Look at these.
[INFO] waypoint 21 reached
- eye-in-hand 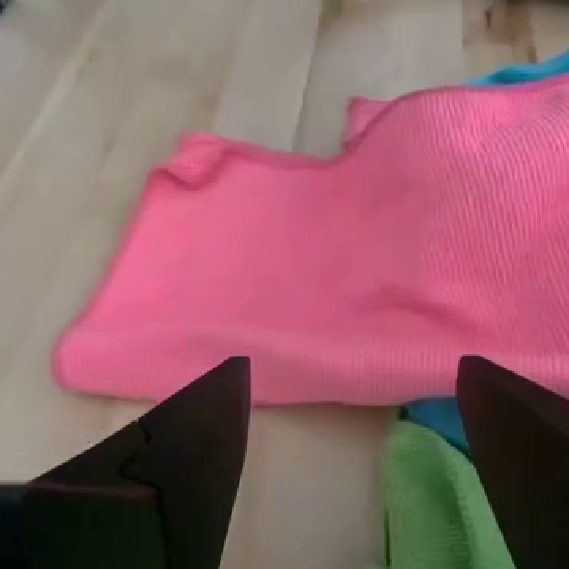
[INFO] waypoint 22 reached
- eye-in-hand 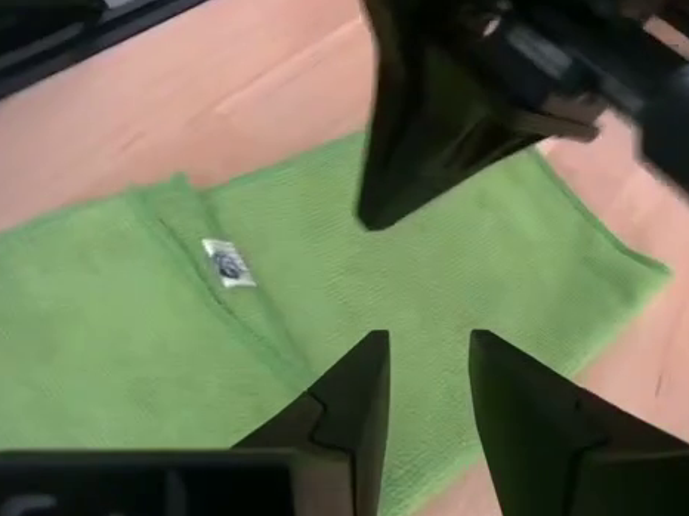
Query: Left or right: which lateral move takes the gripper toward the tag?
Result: Left
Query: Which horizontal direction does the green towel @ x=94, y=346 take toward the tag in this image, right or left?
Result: Right
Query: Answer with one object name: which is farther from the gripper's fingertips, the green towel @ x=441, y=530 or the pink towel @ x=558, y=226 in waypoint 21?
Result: The pink towel
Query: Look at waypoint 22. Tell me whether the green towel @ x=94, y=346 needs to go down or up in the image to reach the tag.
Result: Up
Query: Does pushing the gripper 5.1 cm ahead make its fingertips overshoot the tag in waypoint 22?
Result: Nope
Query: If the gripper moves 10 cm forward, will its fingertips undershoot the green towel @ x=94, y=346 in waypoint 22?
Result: Nope
